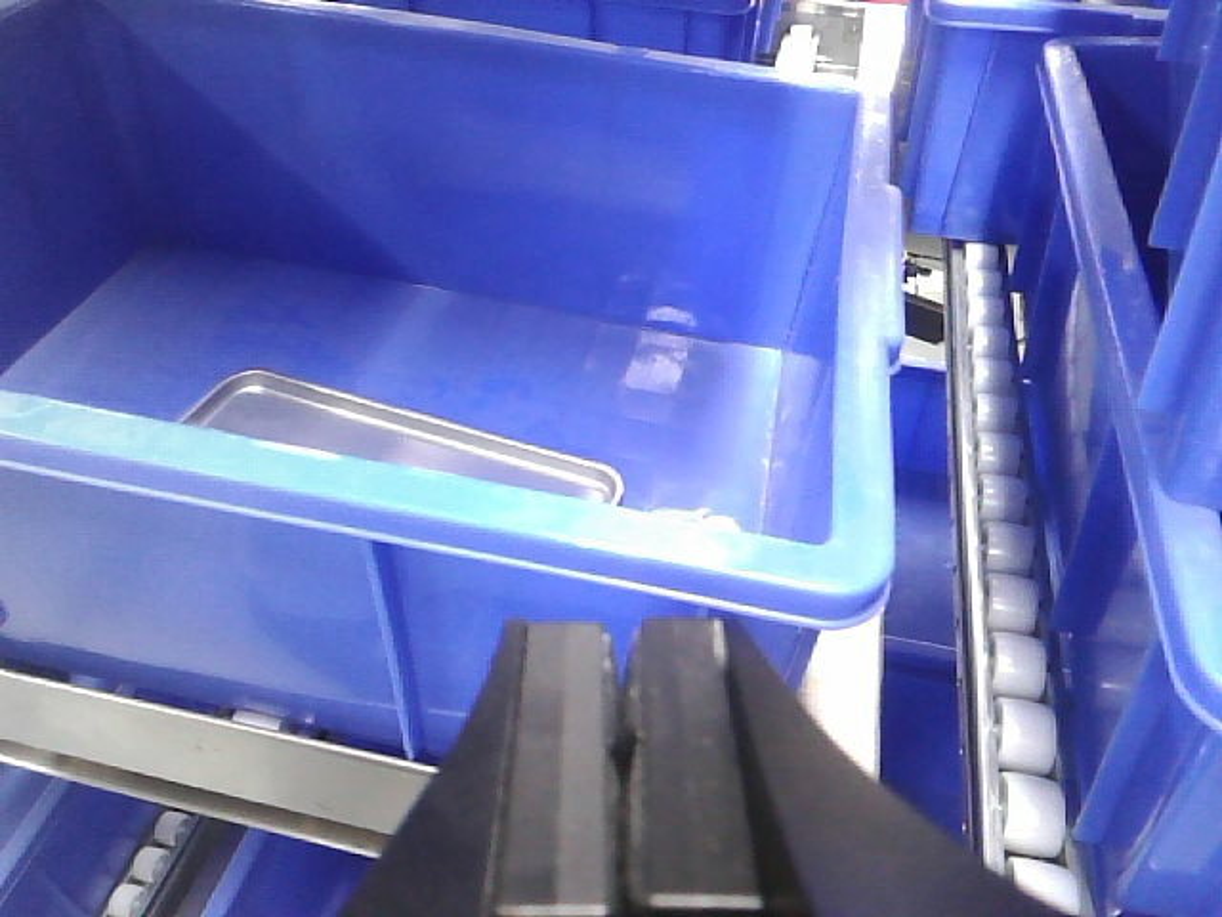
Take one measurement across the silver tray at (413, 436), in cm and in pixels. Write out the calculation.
Actual size ≈ 23.6 cm
Endpoints: (211, 393), (622, 481)
Apparent size = √((622 − 211)² + (481 − 393)²) = 420 px
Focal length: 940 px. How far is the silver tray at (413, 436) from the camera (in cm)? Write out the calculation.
Distance from the camera = focal length × actual size / apparent size = 940 × 23.6 / 420 = 52.8 cm
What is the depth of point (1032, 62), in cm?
59.7
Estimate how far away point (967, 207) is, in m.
0.675
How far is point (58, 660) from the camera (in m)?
0.387
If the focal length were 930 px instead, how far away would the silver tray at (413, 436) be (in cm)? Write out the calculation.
Distance from the camera = focal length × actual size / apparent size = 930 × 23.6 / 420 = 52.3 cm
